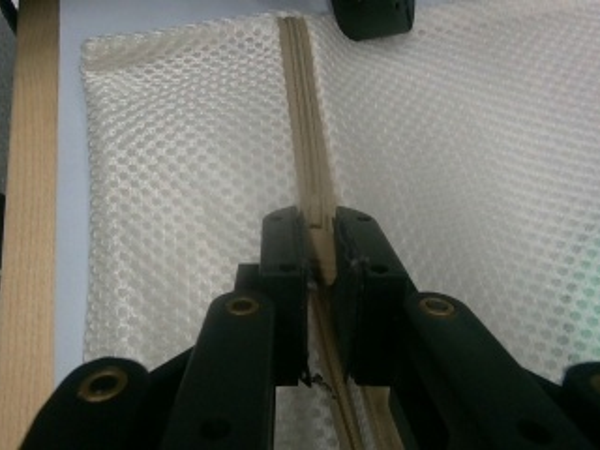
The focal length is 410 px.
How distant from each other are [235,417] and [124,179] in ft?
0.285

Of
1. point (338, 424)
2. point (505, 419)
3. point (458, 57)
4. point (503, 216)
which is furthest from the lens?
point (458, 57)

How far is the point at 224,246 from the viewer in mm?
105

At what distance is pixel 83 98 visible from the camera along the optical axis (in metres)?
0.142

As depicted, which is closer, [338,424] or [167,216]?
[338,424]

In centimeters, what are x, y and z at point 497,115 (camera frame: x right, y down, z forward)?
(7.1, -4.0, 15.1)

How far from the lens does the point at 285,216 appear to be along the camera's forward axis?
0.097 meters

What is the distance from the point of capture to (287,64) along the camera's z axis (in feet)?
0.482

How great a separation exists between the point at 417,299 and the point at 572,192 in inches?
3.92

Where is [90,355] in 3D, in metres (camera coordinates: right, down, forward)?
(-0.054, 0.034, 0.102)

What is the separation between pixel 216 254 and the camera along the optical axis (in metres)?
0.104

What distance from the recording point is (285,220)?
9.5 centimetres

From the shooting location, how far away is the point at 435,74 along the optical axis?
155mm

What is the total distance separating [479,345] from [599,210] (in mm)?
105

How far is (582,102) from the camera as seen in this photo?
0.154 m

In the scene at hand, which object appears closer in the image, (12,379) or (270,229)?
(270,229)

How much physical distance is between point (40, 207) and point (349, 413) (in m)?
0.130

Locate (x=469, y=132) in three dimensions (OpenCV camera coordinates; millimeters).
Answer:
(60, -33, 148)

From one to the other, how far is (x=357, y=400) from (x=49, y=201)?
129 mm

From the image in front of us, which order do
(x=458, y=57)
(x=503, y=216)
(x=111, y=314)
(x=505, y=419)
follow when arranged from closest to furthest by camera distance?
1. (x=505, y=419)
2. (x=111, y=314)
3. (x=503, y=216)
4. (x=458, y=57)

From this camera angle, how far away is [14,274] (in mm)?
136

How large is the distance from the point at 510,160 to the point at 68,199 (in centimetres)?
15.3

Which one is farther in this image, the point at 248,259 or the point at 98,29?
the point at 98,29
